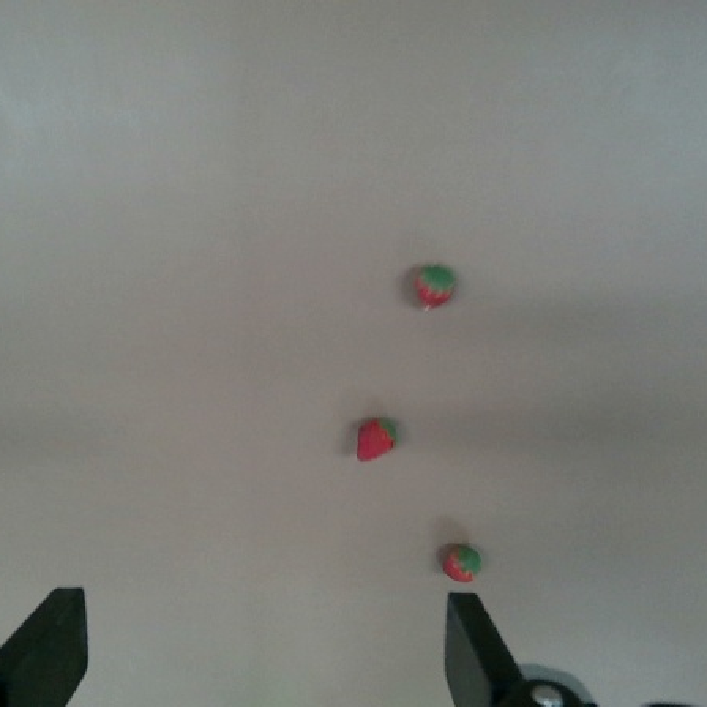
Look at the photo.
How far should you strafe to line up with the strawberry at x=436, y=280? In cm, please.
Right 11.0 cm.

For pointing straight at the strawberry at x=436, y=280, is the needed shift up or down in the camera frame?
Up.

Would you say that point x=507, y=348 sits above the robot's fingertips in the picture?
Yes.

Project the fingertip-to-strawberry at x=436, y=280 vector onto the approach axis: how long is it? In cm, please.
32.3 cm.

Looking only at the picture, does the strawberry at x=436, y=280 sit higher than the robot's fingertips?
Yes.

